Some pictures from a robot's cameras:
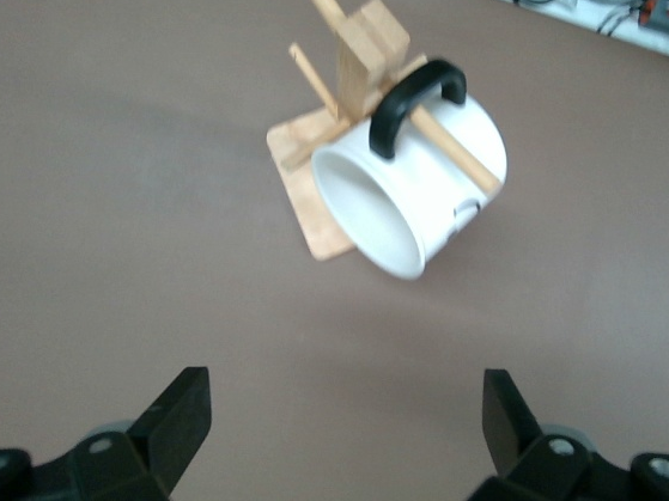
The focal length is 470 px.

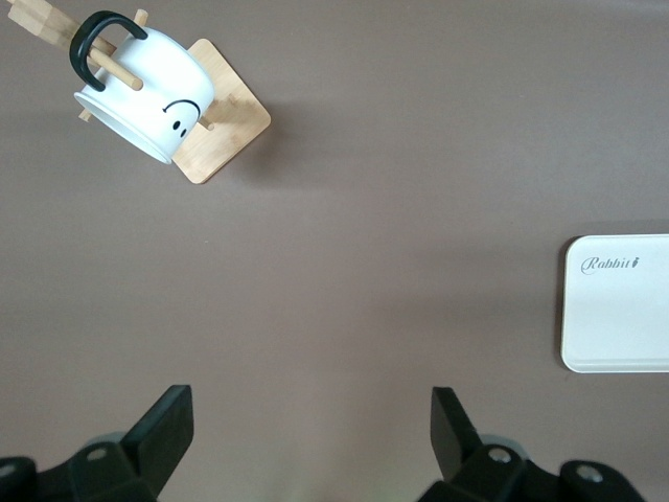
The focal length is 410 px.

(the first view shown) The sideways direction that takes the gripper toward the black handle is right.
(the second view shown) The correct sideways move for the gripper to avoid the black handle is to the right.
